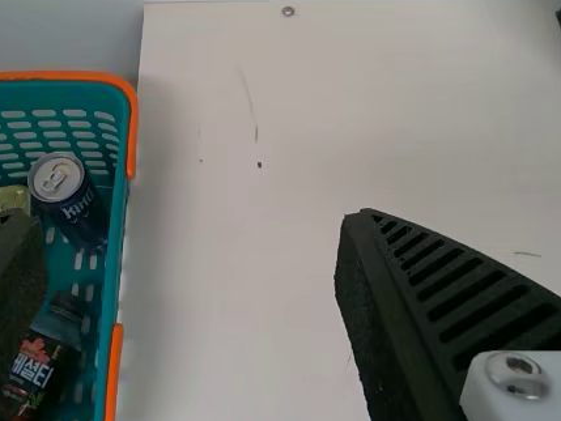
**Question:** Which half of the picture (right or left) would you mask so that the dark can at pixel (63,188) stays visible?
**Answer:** right

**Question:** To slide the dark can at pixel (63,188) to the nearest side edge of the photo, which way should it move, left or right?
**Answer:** left

